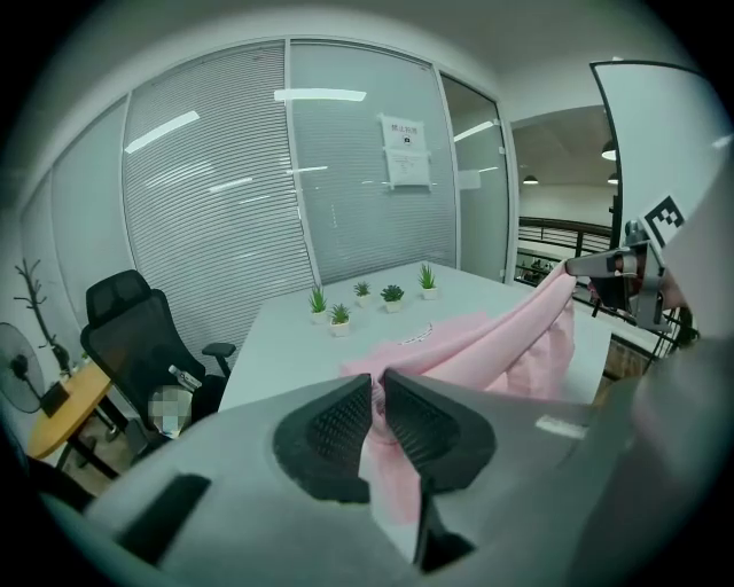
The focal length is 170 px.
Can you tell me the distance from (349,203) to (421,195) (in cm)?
50.6

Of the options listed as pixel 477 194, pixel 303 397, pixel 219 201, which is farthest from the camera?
pixel 477 194

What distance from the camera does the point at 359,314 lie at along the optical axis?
587 mm

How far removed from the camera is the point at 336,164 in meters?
0.814

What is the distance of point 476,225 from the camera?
55.67 inches

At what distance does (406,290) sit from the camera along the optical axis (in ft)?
2.363

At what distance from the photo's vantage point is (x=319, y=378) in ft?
1.136

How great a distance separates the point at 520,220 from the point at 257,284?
8.743ft

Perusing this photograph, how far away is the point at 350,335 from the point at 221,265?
2.673 ft

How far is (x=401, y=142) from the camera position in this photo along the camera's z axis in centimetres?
88.3

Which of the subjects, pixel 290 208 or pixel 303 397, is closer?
pixel 303 397

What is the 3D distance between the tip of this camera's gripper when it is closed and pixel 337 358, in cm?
32.9

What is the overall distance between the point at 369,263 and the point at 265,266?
60.4cm

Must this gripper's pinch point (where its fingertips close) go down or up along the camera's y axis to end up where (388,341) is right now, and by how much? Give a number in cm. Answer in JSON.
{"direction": "down", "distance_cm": 7.9}

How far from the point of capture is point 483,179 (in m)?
1.303

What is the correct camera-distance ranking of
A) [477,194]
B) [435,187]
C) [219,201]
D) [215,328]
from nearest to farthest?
[219,201], [215,328], [435,187], [477,194]

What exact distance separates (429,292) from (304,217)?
2.357 feet

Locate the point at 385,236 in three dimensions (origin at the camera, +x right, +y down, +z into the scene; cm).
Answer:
(8.5, -33.4, 105.5)

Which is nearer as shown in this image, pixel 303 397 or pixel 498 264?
pixel 303 397

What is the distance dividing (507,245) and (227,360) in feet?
9.133

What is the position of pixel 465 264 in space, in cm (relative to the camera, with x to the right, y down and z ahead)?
(85.9, -23.9, 148.6)

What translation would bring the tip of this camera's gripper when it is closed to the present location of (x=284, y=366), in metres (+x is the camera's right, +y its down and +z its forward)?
(-0.229, 0.140, 0.280)

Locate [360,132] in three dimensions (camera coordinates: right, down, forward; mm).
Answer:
(-68, -910, 792)

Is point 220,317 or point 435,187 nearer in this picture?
point 220,317

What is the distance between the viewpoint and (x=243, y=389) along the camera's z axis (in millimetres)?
319

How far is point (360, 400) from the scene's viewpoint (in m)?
0.090

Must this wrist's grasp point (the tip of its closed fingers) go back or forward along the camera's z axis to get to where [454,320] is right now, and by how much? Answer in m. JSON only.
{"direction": "forward", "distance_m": 0.358}
